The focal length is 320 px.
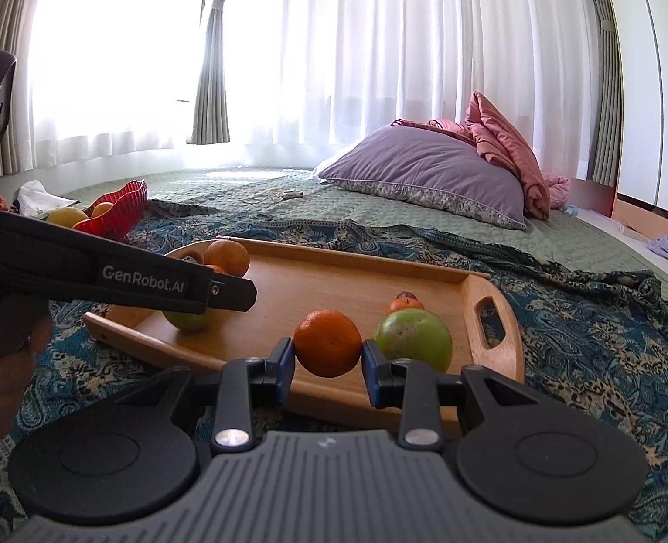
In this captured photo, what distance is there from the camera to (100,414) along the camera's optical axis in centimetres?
5.5

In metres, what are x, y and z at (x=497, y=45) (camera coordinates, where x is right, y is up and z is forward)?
(0.847, 1.153, 1.211)

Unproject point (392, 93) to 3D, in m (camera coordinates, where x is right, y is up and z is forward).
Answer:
(0.302, 0.901, 1.464)

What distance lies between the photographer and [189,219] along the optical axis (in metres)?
0.635

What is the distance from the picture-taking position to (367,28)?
1336mm

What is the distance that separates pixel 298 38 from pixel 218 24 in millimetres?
476

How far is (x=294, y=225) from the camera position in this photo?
0.569 m

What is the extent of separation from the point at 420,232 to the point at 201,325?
42.0cm

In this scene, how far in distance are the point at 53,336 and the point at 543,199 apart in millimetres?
1156

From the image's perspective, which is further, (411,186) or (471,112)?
(471,112)

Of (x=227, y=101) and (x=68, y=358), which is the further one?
(x=227, y=101)

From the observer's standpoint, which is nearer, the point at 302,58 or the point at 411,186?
the point at 411,186

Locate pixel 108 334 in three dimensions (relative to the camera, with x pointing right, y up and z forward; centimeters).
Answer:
(-19.1, -5.5, 22.5)

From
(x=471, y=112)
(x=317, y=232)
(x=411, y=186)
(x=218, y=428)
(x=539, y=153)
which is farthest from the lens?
(x=539, y=153)

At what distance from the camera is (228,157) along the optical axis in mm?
1769

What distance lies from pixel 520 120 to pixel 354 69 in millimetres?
909

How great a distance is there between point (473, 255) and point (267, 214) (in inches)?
16.45

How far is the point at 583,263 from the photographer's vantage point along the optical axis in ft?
1.732

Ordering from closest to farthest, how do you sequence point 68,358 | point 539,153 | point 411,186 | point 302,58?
1. point 68,358
2. point 411,186
3. point 539,153
4. point 302,58

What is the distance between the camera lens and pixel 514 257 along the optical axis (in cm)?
46.6

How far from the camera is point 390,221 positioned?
71.9 centimetres

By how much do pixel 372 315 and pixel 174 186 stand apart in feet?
3.549

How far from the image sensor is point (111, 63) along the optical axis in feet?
3.240
